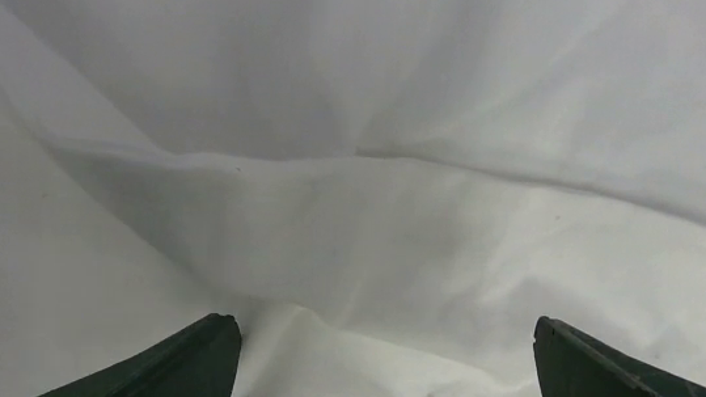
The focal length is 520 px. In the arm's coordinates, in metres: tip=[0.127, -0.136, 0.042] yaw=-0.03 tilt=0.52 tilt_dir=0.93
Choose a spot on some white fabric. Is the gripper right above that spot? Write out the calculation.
White fabric: at (379, 155)
Going straight down, the gripper lands at: (357, 284)
Gap right in the picture ≈ 0.007 m
Gap up in the picture ≈ 0.044 m
Picture right, in the arm's axes = (cos(yaw), sin(yaw)) = (cos(-0.03), sin(-0.03)) = (1.000, -0.030)
Picture up, in the arm's axes = (-sin(yaw), cos(yaw)) = (0.030, 1.000)
Move = gap right × picture right + gap up × picture up = 0.007 × (1.000, -0.030) + 0.044 × (0.030, 1.000) = (0.008, 0.044) m
Target = tip + move = (0.127, -0.136) + (0.008, 0.044) = (0.135, -0.092) m
Distance to move = √(0.008² + 0.044²) = 0.045 m
Lined up (within 0.02 m)? 0.045 ≥ 0.02, so no
